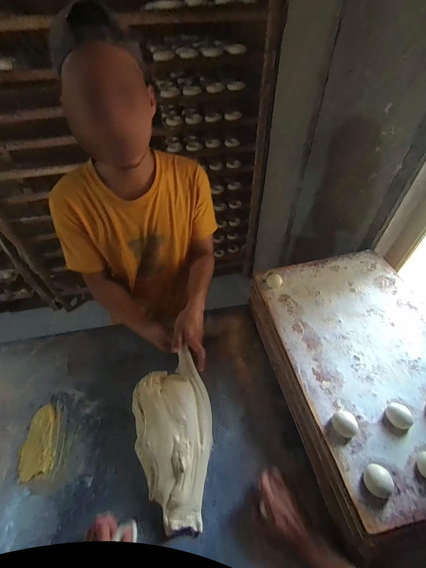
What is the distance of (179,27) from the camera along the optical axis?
120.0 centimetres

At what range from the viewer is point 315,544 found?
434 millimetres

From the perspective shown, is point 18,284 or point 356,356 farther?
point 18,284

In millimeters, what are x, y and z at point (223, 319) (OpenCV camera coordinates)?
(34, 113, 812)

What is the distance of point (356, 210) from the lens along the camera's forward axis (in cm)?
86.8

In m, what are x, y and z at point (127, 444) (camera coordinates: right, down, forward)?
(-0.201, 0.381, 0.595)

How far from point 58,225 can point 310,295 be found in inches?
27.99

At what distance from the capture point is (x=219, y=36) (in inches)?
48.09

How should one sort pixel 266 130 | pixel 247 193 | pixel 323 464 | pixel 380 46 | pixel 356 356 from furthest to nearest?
pixel 247 193, pixel 266 130, pixel 380 46, pixel 356 356, pixel 323 464

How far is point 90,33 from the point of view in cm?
40.4

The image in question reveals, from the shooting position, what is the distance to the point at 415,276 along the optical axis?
868 millimetres

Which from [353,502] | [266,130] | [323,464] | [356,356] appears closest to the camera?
[353,502]

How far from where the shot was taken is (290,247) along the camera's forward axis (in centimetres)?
135.2

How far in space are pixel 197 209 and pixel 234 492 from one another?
27.33 inches

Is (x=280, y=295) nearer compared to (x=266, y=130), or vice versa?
(x=280, y=295)

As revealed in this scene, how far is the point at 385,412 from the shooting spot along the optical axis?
1.691ft

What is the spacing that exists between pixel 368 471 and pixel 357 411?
0.337 feet

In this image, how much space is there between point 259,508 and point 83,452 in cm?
40.8

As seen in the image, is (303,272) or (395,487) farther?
(303,272)

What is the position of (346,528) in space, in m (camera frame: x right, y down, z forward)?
(0.246, 0.448, 0.461)

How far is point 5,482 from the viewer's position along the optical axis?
1.852 feet

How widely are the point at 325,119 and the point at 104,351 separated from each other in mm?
1127

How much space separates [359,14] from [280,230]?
1.164 m
